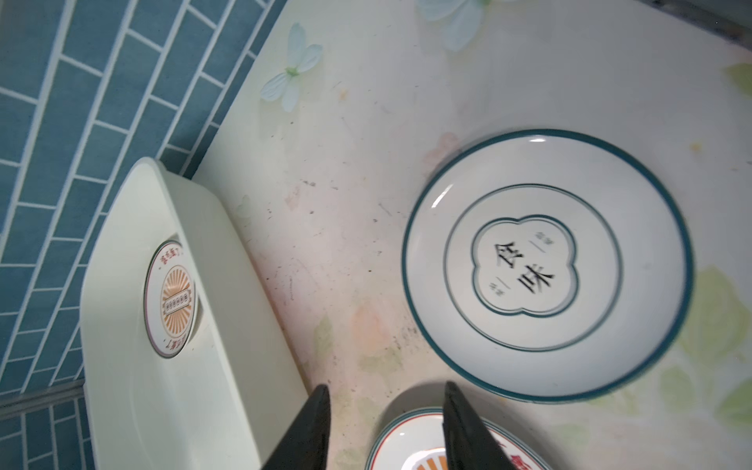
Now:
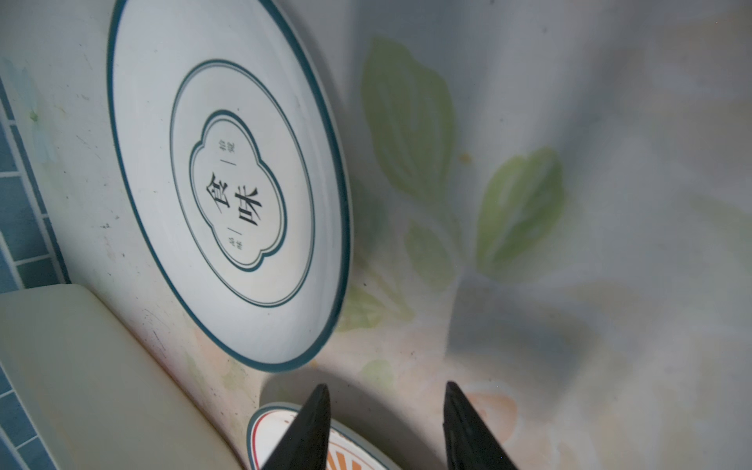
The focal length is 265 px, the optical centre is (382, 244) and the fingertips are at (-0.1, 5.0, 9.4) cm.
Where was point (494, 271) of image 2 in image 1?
[725, 421]
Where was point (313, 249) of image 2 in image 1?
[583, 338]
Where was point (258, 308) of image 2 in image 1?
[485, 338]
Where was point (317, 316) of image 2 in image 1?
[571, 382]
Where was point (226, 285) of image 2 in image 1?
[455, 306]
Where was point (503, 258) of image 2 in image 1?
[737, 418]
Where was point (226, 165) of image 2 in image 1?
[534, 247]
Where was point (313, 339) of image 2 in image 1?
[558, 393]
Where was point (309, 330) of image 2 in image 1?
[553, 385]
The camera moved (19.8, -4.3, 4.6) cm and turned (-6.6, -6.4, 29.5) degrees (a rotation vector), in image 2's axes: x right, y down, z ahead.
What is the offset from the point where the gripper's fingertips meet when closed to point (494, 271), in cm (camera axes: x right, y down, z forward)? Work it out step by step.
Same point in image 1: (725, 421)
Lens distortion: small
Without the rotation = (725, 421) rotated by (6.6, 6.4, -29.5) degrees = (849, 187)
Disparity in x = 849 - 494 = 355 px
Pixels from centre = 849 - 382 = 467 px
Depth = (focal length * move right - pixels from centre * move ahead) / disparity = (265 * 19.8 - 467 * 4.6) / 355 = (5247 - 2148.2) / 355 = 3098.8 / 355 = 8.7 cm
Right of the camera = (x - centre x) * depth / focal length = (494 - 382) * 8.7 / 265 = 3.7 cm
Down from the camera = (y - centre y) * depth / focal length = (271 - 244) * 8.7 / 265 = 0.9 cm
Offset = (right, down, depth) - fingertips = (3.7, 0.9, 8.7) - (-0.1, 5.0, 9.4) = (3.8, -4.1, -0.7) cm
Would the fingertips close on that exact spot? no
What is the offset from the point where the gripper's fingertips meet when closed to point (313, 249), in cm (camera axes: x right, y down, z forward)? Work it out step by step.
Same point in image 1: (583, 338)
Lens distortion: small
Without the rotation = (583, 338) rotated by (6.6, 6.4, -29.5) degrees = (646, 186)
Disparity in x = 646 - 313 = 333 px
Pixels from centre = 646 - 382 = 264 px
Depth = (focal length * move right - pixels from centre * move ahead) / disparity = (265 * 19.8 - 264 * 4.6) / 333 = (5247 - 1214.4) / 333 = 4032.6 / 333 = 12.1 cm
Right of the camera = (x - centre x) * depth / focal length = (313 - 382) * 12.1 / 265 = -3.2 cm
Down from the camera = (y - centre y) * depth / focal length = (249 - 244) * 12.1 / 265 = 0.2 cm
Offset = (right, down, depth) - fingertips = (-3.2, 0.2, 12.1) - (-0.1, 5.0, 9.4) = (-3.1, -4.8, 2.7) cm
Would the fingertips close on that exact spot? no
